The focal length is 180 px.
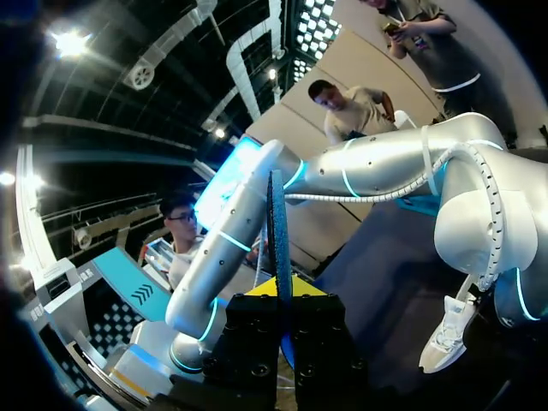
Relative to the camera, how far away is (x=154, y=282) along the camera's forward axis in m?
1.93

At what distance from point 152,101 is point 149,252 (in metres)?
3.78

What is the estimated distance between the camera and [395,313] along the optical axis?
0.41m

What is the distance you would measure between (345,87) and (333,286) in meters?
2.46

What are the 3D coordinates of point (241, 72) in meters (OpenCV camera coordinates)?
(-1.187, -3.638, 3.613)

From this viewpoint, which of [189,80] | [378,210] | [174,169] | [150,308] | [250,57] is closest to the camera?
[378,210]

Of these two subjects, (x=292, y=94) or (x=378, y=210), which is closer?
(x=378, y=210)

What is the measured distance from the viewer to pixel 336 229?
2.12 m

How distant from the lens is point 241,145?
1.75m

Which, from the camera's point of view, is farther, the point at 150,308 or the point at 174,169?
the point at 174,169

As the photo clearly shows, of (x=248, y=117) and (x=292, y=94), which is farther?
(x=248, y=117)

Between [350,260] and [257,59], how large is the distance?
5643 millimetres

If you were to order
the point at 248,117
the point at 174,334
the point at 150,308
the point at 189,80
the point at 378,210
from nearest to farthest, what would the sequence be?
the point at 174,334 → the point at 378,210 → the point at 150,308 → the point at 189,80 → the point at 248,117

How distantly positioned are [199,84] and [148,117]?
1584 millimetres

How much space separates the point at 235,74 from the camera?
353.9 centimetres

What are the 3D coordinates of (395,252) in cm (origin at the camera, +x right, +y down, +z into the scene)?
(41.9, 16.0, 59.0)

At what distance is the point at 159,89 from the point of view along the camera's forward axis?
2.61 m

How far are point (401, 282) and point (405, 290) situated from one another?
0.135 ft

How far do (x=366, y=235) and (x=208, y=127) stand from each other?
19.316 ft

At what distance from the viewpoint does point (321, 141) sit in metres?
2.09

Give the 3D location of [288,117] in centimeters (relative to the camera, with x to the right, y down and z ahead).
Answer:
(3.4, -113.1, 199.4)

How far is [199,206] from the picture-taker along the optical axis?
172.8 centimetres

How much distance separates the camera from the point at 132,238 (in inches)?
181.05
